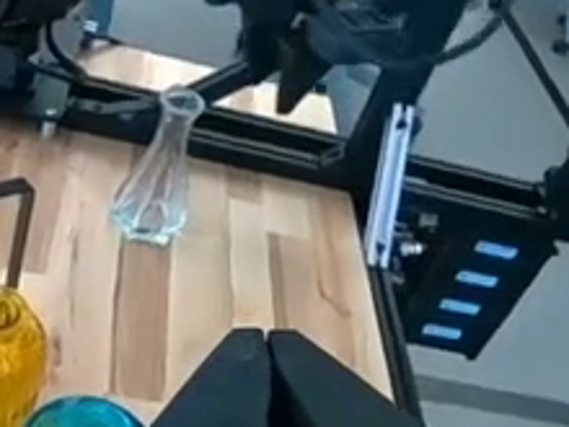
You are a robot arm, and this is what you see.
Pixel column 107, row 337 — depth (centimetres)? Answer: 61.7 centimetres
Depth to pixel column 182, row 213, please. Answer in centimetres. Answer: 73.4 centimetres
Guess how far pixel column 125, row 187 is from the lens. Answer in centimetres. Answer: 71.3 centimetres
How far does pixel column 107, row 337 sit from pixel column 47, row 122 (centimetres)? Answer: 25.7 centimetres
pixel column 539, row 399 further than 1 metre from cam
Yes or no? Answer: yes
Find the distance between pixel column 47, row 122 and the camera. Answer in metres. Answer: 0.778 metres
